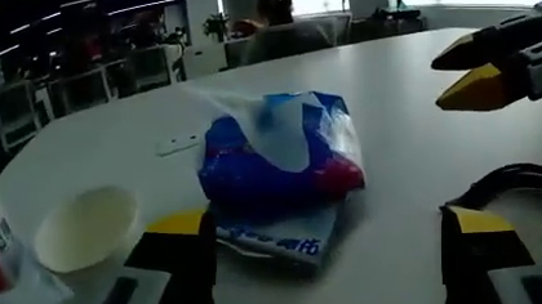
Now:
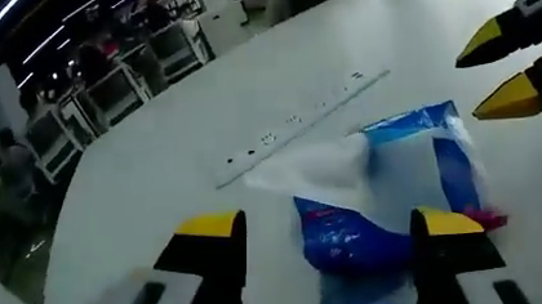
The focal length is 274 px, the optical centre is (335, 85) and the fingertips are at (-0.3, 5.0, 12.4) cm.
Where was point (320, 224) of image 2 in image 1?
[219, 153]
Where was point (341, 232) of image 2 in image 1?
[235, 163]
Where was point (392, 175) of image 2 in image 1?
[279, 127]
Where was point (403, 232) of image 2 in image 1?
[292, 170]
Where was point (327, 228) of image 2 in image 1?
[224, 157]
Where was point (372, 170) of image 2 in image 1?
[265, 123]
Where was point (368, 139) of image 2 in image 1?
[269, 103]
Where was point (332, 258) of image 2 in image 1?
[223, 183]
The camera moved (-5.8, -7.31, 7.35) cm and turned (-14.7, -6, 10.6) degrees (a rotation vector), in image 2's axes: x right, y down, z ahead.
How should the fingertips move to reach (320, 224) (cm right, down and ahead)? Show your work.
Same point in image 1: (219, 153)
Lens distortion: large, but it mostly cancels out here
Without the rotation = (219, 153) rotated by (14.7, 6, -10.6) degrees = (262, 97)
Shift in y = 97 - 224 = -127 px
Pixels from centre = 97 - 85 = 12 px
Depth = (focal length * move down - pixels from centre * move ahead) / shift = (274 * (-7.31) - 12 * 7.35) / (-127) = (-2002.94 - 88.2) / (-127) = -2091.14 / (-127) = 16.5 cm
Right of the camera: about -1.0 cm
Down from the camera: about 9.3 cm
From the fingertips = (right, down, depth) - fingertips = (-1.0, 9.3, 16.5) - (-0.3, 5.0, 12.4) = (-0.7, 4.3, 4.1) cm
Between the fingers? no
